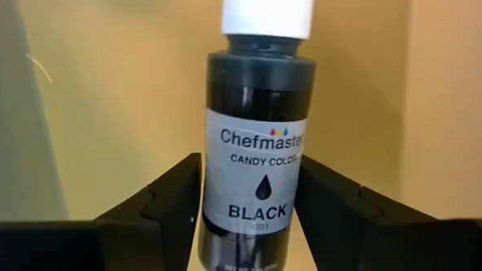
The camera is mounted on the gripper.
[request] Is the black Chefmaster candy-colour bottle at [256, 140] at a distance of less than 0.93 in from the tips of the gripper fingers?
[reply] no
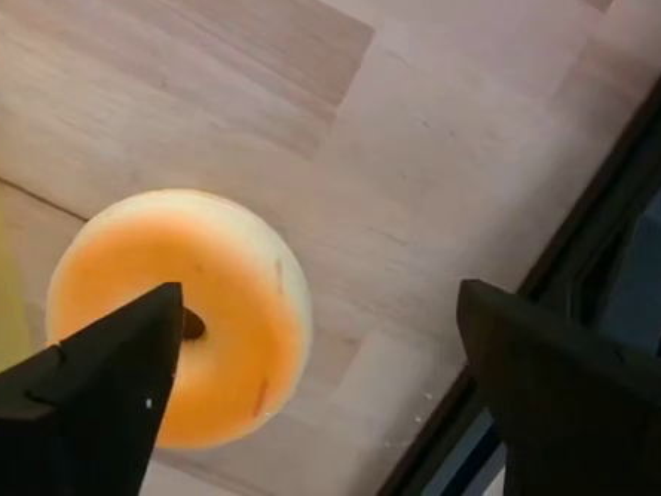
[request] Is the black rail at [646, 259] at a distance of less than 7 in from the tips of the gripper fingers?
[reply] yes
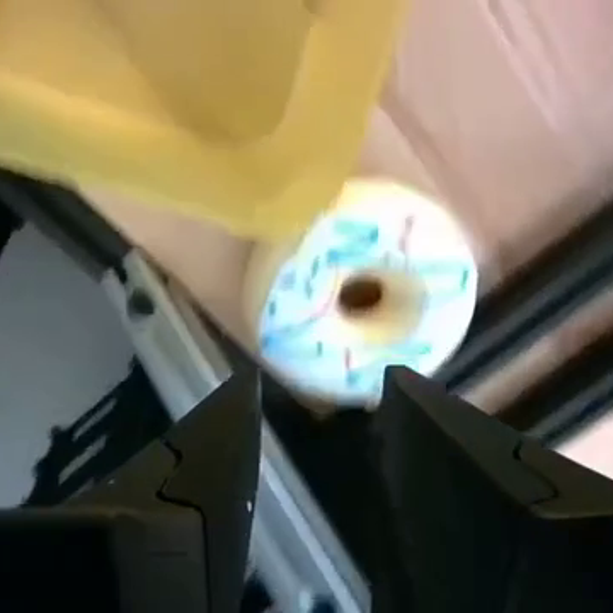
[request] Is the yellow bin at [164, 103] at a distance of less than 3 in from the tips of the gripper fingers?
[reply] no
